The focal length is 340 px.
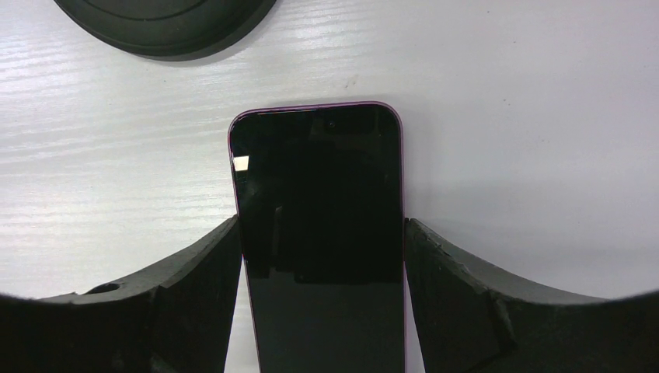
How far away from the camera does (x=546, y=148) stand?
145 millimetres

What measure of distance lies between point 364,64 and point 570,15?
0.279ft

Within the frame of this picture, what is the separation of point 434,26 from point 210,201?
12.6 centimetres

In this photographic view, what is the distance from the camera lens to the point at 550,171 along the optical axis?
0.146m

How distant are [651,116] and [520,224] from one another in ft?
0.223

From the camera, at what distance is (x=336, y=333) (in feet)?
0.513

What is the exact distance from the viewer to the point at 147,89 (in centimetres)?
15.3

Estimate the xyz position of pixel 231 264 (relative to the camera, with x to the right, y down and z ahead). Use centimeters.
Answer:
(-3.6, 2.8, 12.3)

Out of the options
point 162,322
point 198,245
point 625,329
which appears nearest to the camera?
point 625,329

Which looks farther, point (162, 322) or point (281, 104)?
point (281, 104)

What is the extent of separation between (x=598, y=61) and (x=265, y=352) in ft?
0.638

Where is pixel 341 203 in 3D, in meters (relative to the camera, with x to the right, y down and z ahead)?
(0.006, 0.007, 0.141)

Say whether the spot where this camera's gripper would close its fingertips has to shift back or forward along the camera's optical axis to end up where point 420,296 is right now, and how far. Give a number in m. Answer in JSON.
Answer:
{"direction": "back", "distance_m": 0.028}

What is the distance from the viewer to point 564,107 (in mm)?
141

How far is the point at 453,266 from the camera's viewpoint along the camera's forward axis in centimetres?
9.1

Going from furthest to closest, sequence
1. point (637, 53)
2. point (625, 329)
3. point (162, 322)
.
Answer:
1. point (637, 53)
2. point (162, 322)
3. point (625, 329)

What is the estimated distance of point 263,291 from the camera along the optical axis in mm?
152

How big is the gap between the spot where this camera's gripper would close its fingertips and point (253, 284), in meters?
0.042

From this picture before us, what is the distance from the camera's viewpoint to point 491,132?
5.71 inches

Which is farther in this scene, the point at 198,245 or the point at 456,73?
the point at 456,73

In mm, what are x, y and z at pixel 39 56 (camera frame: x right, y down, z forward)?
(-133, -61, 154)

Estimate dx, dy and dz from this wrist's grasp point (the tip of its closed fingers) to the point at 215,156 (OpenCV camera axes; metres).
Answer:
(-0.050, -0.031, 0.006)

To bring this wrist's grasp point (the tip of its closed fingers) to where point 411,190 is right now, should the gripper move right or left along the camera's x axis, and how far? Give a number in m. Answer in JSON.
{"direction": "right", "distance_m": 0.039}

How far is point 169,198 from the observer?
0.528 feet

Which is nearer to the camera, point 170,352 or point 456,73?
point 170,352

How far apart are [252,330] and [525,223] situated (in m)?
0.141

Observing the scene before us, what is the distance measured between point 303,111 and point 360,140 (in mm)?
25
